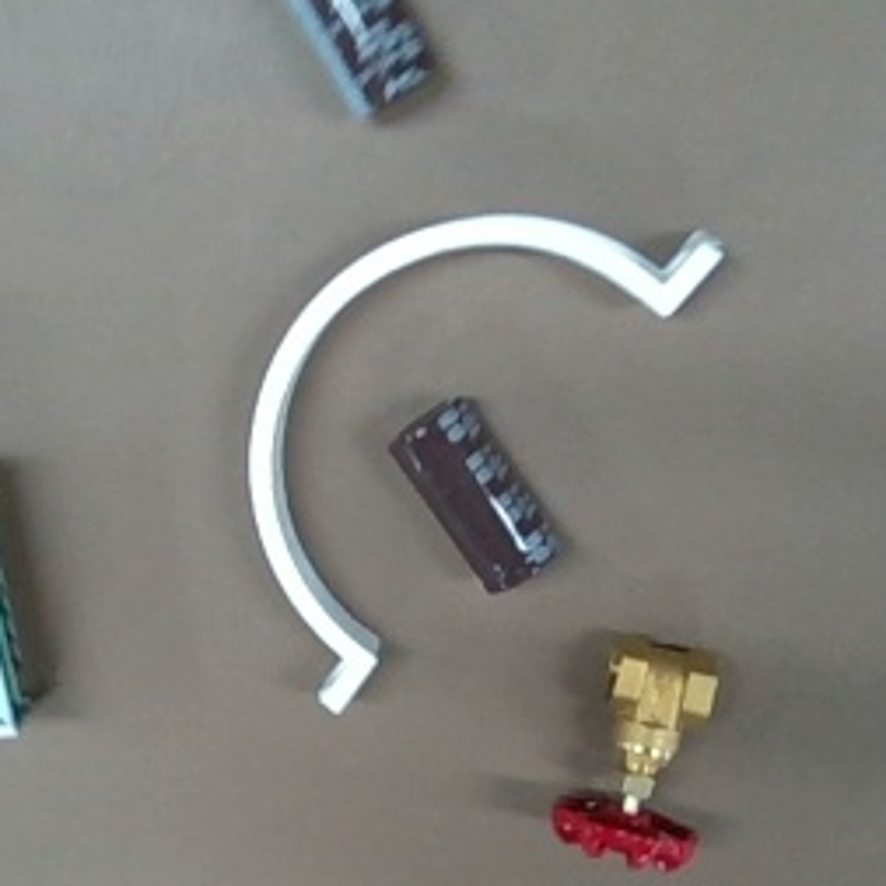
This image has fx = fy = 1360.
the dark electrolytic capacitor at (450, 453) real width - 3.0 cm
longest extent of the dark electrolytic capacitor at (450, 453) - 6.5 cm
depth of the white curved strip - 42.1 cm
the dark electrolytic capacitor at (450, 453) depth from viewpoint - 44.1 cm
